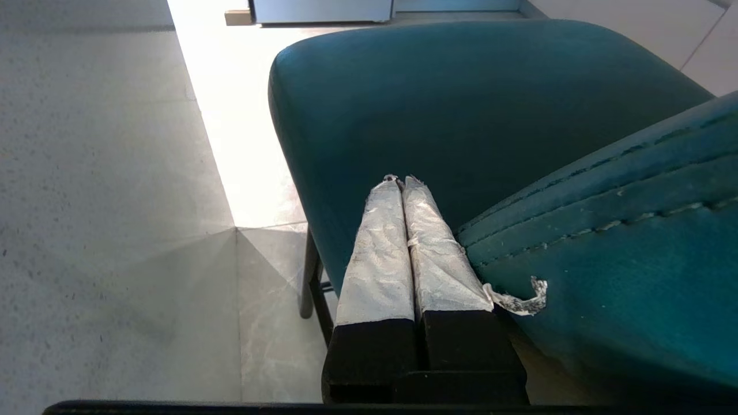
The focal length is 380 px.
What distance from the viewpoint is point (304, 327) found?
803 mm

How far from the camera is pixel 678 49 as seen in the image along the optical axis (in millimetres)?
1144
